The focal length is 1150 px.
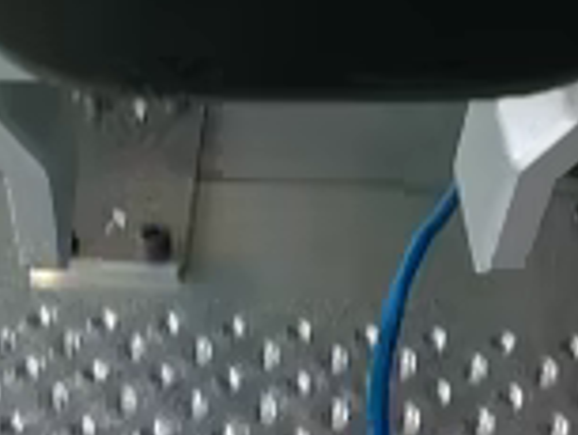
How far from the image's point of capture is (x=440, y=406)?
1.086 feet

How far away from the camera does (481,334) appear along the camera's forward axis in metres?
0.350

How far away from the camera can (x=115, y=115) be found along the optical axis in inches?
16.29

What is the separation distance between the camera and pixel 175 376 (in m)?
0.335

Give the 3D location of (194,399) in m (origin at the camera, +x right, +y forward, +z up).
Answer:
(-0.027, 0.330, -0.052)

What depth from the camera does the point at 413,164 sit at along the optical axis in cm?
40.5

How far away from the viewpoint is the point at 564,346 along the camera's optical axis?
35.0cm

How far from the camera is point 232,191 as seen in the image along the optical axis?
39.3cm

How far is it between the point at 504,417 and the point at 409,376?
0.028 metres

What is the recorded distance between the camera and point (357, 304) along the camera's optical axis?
35.8cm

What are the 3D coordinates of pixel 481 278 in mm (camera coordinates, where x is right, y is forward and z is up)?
(60, 370, -19)

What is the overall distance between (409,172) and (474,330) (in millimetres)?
72

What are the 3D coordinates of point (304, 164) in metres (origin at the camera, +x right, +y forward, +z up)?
(0.005, 0.404, 0.019)

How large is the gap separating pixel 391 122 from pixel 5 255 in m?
0.147

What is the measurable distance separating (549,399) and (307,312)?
0.242ft

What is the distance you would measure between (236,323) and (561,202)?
0.120 metres

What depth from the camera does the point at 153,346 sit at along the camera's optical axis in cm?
34.2

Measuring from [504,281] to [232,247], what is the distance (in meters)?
0.086
